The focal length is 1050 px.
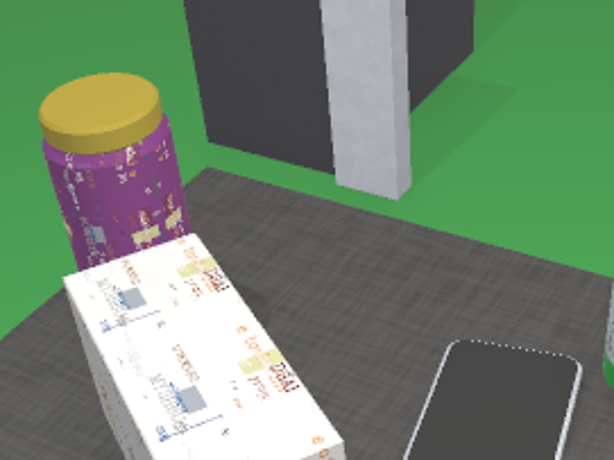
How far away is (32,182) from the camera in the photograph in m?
2.353

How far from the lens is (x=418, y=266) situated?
644 millimetres

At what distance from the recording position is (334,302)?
0.623 metres

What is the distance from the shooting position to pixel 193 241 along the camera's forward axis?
524 mm

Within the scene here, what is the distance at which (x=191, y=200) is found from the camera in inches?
28.61

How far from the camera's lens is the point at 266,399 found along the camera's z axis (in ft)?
1.401

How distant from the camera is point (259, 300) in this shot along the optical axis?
63.1 cm

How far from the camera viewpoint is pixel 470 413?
1.728 feet

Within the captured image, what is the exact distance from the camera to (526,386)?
53.9cm
